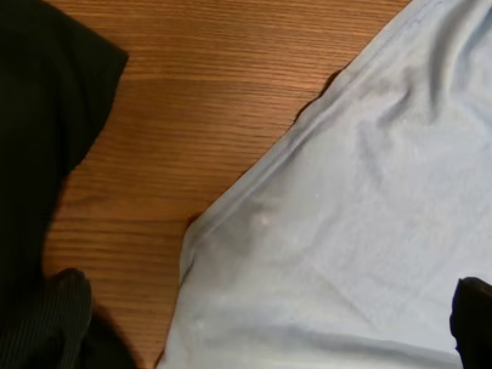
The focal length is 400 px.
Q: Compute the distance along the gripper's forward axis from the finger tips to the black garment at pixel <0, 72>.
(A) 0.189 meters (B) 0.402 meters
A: (A) 0.189 meters
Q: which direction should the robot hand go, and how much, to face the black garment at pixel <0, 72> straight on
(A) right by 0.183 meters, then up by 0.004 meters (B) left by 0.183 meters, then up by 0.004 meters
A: (B) left by 0.183 meters, then up by 0.004 meters
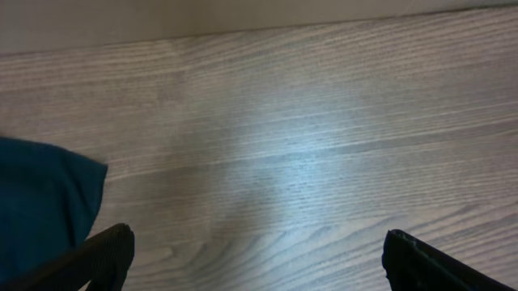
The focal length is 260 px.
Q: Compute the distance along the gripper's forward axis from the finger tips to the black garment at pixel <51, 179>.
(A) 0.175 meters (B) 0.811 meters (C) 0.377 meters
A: (A) 0.175 meters
